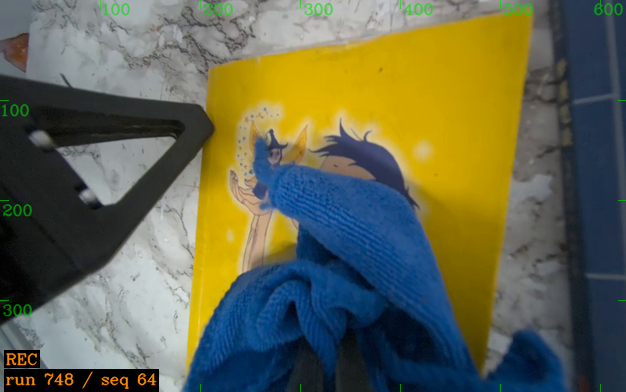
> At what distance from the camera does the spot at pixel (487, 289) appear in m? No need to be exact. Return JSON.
{"estimate_m": 0.08}
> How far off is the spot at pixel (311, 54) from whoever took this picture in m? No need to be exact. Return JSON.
{"estimate_m": 0.10}
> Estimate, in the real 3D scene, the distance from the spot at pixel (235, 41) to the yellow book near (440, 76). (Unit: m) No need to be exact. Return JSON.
{"estimate_m": 0.11}
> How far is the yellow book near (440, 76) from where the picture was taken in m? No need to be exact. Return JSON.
{"estimate_m": 0.08}
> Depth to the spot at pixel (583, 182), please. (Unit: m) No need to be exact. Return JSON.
{"estimate_m": 0.07}
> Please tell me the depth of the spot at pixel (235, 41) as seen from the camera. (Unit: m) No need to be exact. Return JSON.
{"estimate_m": 0.13}
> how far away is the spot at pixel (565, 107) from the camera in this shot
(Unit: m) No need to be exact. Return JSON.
{"estimate_m": 0.07}
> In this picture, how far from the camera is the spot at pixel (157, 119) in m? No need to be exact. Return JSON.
{"estimate_m": 0.11}
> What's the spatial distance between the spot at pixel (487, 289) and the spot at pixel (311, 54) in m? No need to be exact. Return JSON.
{"estimate_m": 0.11}
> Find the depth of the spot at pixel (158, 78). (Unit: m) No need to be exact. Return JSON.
{"estimate_m": 0.16}
